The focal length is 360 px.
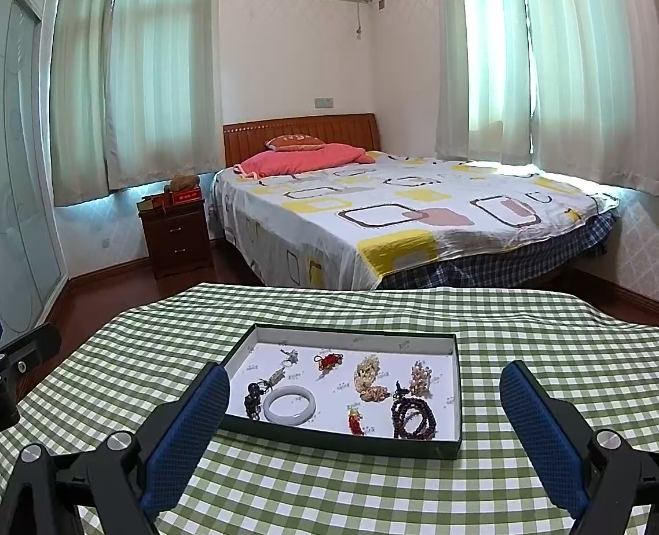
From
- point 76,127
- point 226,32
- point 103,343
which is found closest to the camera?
point 103,343

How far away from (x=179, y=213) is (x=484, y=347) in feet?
7.10

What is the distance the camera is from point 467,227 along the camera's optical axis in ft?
3.14

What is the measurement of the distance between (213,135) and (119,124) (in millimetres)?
727

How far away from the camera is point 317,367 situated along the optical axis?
52.3cm

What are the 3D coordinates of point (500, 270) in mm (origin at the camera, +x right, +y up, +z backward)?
(535, -10, -1031)

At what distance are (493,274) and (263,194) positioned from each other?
1062 millimetres

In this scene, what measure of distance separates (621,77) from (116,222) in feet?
10.70

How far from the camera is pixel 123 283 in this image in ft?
7.46

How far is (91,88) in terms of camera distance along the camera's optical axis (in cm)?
184.3

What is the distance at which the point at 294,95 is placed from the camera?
8.926ft

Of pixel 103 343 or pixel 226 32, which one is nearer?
pixel 103 343

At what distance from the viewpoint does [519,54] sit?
1.51 m

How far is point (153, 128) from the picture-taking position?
2219 mm

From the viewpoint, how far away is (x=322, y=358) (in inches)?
20.63

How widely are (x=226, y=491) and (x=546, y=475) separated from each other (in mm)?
362

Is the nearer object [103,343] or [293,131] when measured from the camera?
[103,343]

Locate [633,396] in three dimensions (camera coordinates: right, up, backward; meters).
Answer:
(0.424, -0.185, -0.341)

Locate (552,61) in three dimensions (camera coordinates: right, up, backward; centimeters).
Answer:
(112.6, 109.1, -135.7)

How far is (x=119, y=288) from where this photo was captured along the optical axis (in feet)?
7.22

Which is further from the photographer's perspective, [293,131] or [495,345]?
[293,131]

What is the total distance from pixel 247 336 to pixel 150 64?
2.46m

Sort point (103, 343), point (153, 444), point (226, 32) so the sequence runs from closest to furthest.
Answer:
point (153, 444) < point (103, 343) < point (226, 32)
